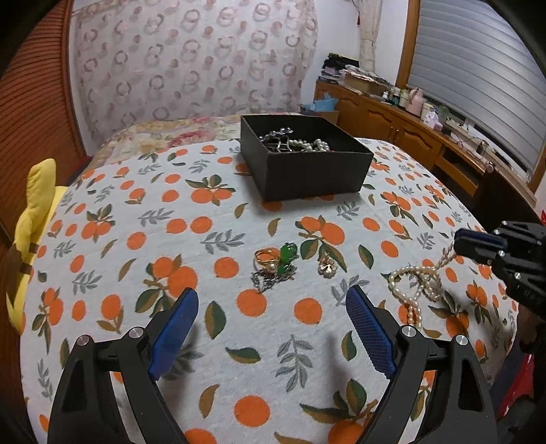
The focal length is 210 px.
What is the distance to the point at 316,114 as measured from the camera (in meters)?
1.373

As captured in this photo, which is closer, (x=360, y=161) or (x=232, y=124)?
(x=360, y=161)

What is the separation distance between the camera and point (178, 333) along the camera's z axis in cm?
8.3

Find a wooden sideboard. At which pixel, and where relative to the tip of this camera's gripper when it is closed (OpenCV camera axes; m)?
[409, 134], offset (0.947, -0.716, 0.979)

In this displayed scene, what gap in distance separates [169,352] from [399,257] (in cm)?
20.8

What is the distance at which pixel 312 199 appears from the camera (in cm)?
22.8

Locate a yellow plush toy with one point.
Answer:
[34,218]

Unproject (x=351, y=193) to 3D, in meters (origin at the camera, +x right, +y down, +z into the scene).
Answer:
(0.099, -0.049, 0.246)

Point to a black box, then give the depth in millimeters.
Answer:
(317, 167), 199 millimeters

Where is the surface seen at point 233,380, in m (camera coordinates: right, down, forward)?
(-0.024, 0.090, 0.103)

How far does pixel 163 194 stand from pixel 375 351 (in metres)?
0.238

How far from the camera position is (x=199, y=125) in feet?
3.555

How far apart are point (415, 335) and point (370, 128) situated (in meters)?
1.772

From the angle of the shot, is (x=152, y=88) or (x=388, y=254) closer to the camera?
(x=388, y=254)

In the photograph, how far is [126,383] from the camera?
4.0 centimetres

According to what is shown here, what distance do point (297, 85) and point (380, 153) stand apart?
194.2 centimetres

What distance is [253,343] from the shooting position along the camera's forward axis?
122 millimetres

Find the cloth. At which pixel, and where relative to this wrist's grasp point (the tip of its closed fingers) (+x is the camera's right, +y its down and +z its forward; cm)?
(239, 212), offset (-3.3, -5.4, 7.2)

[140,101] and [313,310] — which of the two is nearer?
[313,310]

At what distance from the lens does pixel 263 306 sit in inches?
5.55

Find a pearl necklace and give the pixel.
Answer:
(417, 283)

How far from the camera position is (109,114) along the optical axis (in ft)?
4.173

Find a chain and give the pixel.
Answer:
(274,278)
